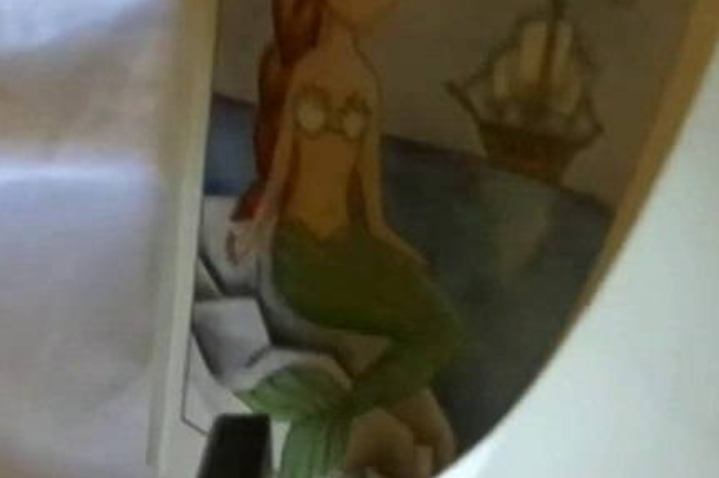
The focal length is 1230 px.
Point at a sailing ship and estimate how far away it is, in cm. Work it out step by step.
Position in the image: (525, 97)
Edge pixels: (485, 150), (589, 48)
Size in pixels = sqrt((589 - 485)^2 + (150 - 48)^2) = 146 px
Actual size: about 2.1 cm
Distance = focal length * actual size / size in pixels = 1230 * 2.1 / 146 = 17.7 cm
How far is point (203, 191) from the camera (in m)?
0.225
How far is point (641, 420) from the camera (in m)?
0.188
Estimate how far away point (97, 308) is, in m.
0.291
